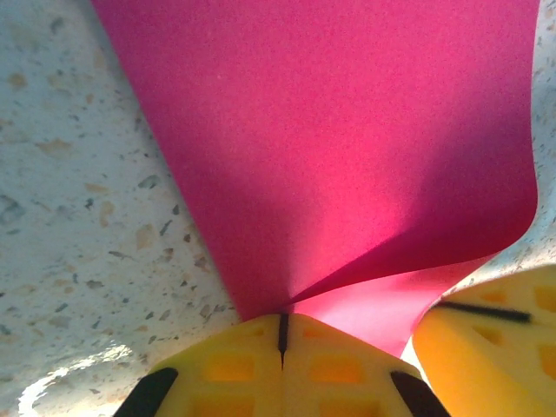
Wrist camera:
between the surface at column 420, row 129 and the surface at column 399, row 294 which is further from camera The surface at column 399, row 294
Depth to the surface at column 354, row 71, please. Approximately 68 mm
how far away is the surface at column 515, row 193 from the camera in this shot Approximately 116 mm
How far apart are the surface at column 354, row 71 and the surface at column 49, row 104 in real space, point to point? Approximately 54 mm
